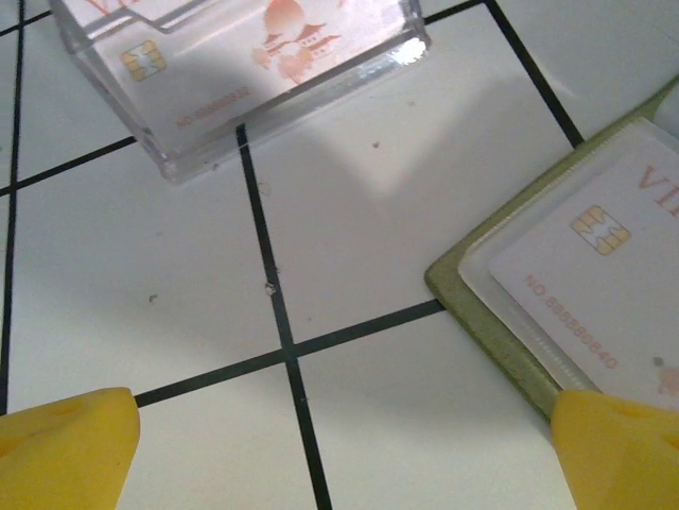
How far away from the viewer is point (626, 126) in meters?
0.121

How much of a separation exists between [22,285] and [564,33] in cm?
20.9

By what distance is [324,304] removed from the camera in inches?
4.88

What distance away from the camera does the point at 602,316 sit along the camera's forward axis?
0.106 m

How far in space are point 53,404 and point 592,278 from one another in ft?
0.421

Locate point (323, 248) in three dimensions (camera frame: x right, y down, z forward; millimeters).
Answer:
(-4, -3, 130)

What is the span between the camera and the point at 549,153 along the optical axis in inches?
4.88

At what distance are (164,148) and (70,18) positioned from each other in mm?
43

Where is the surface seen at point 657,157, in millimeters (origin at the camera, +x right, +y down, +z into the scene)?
(90, -28, 116)

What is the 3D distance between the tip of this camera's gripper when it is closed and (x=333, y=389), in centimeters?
2.2

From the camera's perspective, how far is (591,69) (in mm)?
130

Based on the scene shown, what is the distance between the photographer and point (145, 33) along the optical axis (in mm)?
123

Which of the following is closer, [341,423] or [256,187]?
[341,423]

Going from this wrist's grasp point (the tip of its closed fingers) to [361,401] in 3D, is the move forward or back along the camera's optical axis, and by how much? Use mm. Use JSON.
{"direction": "forward", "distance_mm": 19}

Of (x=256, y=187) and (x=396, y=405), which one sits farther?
(x=256, y=187)

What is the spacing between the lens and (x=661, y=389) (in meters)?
0.098

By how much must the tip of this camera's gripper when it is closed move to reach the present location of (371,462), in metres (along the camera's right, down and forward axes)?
(0.007, 0.018, 0.013)

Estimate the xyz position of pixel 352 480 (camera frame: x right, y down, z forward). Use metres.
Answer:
(0.004, 0.057, 0.107)

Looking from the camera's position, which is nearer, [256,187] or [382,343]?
[382,343]

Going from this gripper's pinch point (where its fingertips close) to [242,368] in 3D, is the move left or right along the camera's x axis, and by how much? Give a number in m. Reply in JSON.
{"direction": "left", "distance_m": 0.029}

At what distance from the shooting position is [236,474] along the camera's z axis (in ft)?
0.373

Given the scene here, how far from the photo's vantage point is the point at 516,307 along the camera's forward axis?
111mm

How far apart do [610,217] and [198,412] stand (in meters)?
0.128

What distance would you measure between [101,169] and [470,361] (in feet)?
0.497

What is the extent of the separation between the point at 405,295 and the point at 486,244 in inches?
1.07
